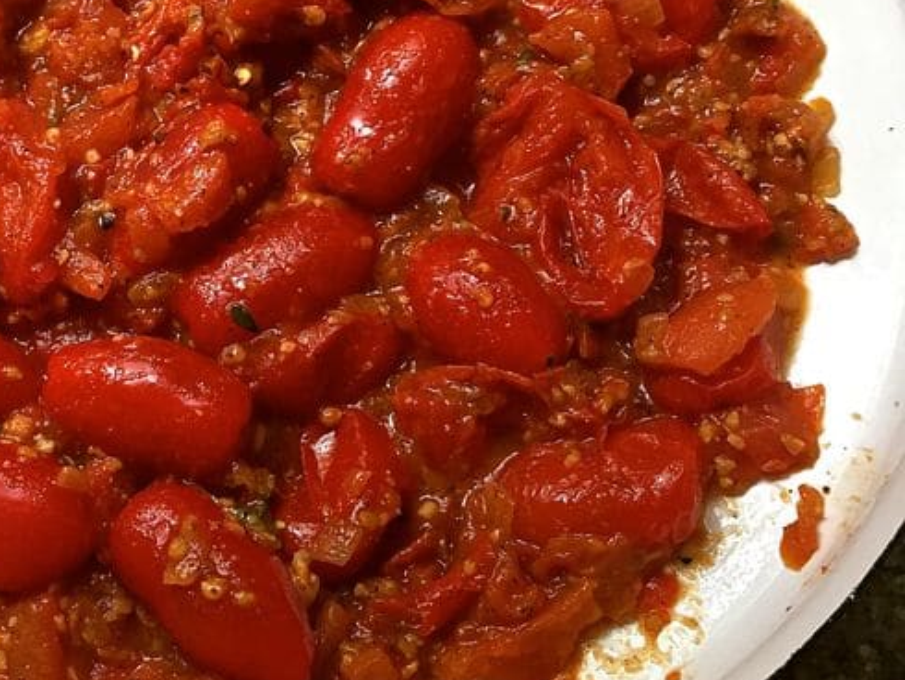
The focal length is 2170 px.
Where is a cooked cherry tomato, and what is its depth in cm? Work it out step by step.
Location: (571, 193)
Opposite edges: (518, 82), (627, 305)
Size in the image = sqrt((627 - 518)^2 + (305 - 82)^2) = 248 px
Real size ≈ 5.2 cm
Depth = focal length * real size / size in the image = 2170 * 5.2 / 248 = 45.5 cm
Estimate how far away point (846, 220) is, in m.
0.468
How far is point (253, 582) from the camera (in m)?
0.429
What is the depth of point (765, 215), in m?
0.460
